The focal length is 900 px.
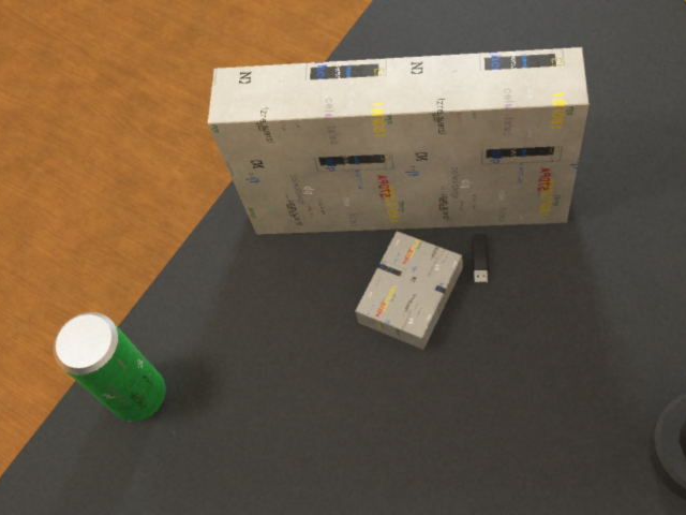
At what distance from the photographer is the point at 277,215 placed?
2.835 feet

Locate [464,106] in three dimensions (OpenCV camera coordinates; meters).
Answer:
(0.096, -0.119, 0.709)

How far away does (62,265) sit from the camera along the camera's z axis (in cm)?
186.2

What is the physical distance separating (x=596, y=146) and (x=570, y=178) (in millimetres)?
125

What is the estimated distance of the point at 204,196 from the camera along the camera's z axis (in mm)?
1895

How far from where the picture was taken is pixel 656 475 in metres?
0.745

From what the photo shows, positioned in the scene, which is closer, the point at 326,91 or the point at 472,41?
the point at 326,91

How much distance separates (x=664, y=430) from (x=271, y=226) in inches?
15.90

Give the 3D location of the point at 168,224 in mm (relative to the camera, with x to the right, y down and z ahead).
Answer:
(-360, -68, 1875)

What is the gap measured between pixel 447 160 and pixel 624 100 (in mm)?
258

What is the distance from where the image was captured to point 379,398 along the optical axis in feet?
2.646

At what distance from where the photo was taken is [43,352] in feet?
5.829

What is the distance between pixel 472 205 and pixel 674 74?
0.276 m

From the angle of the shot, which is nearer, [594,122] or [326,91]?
[326,91]

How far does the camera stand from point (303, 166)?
0.787 m

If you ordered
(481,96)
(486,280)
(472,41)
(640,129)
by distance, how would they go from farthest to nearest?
(472,41) > (640,129) > (486,280) > (481,96)

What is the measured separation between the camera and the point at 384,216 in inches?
33.86
